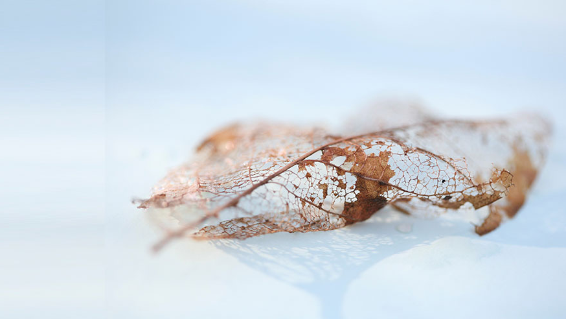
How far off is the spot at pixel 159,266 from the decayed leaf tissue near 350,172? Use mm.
The distance is about 27 mm.
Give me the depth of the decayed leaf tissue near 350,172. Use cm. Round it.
Around 7 cm.
